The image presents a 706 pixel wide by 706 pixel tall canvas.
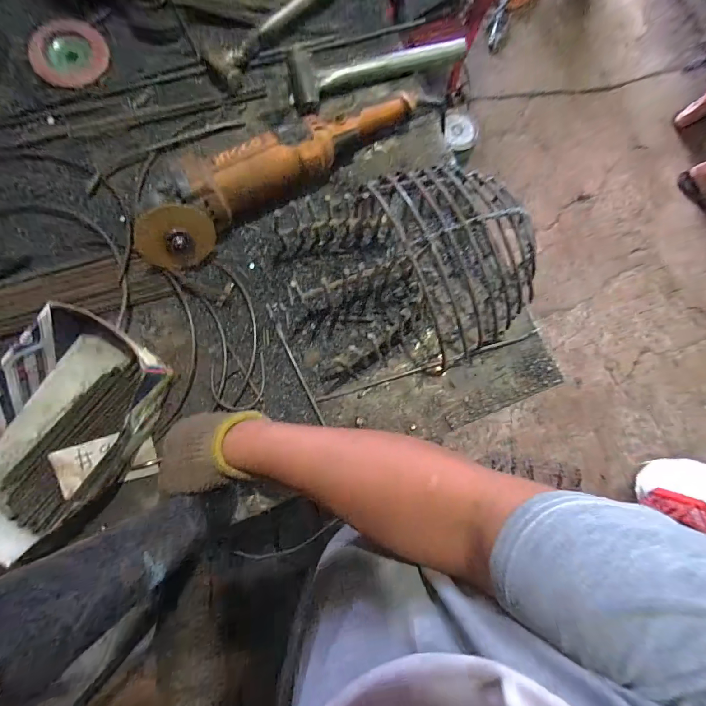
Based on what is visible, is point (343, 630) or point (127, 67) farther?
point (127, 67)

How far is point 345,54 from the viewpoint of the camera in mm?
514

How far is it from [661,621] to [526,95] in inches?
75.61

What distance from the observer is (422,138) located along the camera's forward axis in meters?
0.477

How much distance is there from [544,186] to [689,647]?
68.98 inches

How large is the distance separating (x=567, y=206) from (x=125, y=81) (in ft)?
5.394

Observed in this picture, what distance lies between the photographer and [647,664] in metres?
0.141

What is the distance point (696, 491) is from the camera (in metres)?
1.156

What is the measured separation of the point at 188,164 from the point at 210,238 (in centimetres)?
7.9

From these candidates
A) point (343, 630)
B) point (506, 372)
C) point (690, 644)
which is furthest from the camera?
point (506, 372)

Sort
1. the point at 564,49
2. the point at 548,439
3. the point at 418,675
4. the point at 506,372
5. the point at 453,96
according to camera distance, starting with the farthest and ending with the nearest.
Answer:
the point at 564,49, the point at 453,96, the point at 548,439, the point at 506,372, the point at 418,675

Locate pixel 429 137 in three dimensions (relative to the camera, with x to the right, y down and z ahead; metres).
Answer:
(0.106, -0.297, 0.479)

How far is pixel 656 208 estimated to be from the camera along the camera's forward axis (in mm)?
1488

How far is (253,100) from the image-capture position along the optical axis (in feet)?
1.584

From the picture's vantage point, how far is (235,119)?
47.8cm

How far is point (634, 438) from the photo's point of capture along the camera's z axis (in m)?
1.351

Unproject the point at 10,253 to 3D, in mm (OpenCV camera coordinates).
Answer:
(-421, -122, 427)

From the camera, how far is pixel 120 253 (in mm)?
417

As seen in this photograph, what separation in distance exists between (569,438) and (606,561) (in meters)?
1.408

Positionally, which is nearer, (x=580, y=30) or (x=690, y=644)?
(x=690, y=644)

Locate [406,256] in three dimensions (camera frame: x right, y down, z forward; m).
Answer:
(0.070, -0.125, 0.448)

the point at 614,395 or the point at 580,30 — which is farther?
the point at 580,30

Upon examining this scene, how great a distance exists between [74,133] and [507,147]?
5.210 feet
